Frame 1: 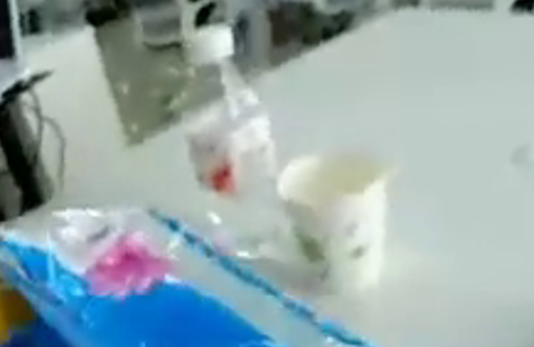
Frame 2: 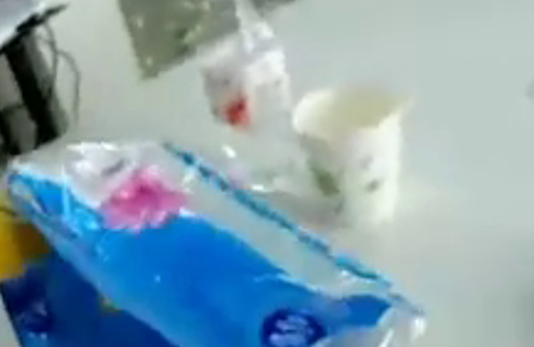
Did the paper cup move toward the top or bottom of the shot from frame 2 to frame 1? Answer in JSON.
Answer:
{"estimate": "bottom"}
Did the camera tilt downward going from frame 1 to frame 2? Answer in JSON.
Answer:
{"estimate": "yes"}
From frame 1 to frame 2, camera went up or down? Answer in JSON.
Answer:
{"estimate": "down"}
